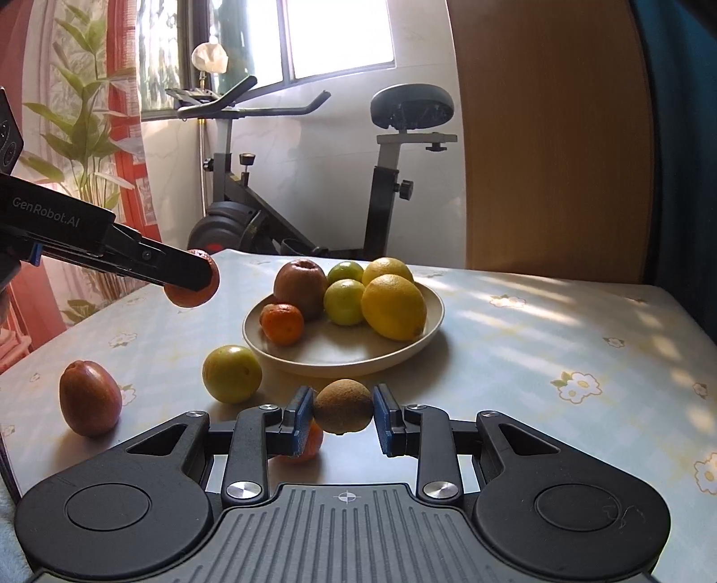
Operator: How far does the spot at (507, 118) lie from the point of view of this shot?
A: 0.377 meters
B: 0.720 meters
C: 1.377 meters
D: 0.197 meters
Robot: A
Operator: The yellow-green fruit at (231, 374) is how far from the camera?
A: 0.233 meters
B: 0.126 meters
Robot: A
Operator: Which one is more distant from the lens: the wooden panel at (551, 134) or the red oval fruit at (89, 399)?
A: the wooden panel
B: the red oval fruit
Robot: A
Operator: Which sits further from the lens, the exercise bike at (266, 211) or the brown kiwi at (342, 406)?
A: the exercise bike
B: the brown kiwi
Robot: A
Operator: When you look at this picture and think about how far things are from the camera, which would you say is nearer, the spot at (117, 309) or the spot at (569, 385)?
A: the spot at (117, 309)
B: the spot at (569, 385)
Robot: B
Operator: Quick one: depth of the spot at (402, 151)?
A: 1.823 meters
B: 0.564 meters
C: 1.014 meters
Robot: C
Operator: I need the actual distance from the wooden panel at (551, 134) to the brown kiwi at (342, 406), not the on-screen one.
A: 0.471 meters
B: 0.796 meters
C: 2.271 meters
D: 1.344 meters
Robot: A
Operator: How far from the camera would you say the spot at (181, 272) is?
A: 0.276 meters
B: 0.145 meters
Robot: B
